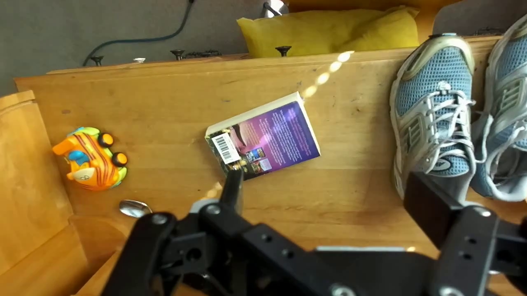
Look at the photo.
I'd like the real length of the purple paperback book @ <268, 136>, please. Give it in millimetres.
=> Maybe 169 millimetres.
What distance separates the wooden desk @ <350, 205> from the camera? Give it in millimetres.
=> Around 550 millimetres.
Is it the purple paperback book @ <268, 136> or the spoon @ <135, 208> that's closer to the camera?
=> It's the purple paperback book.
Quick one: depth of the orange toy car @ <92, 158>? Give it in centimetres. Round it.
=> It's 54 centimetres away.
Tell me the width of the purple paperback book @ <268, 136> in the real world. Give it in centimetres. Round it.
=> It measures about 11 centimetres.
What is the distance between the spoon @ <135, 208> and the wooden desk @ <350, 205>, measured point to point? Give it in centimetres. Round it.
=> Estimated: 42 centimetres.
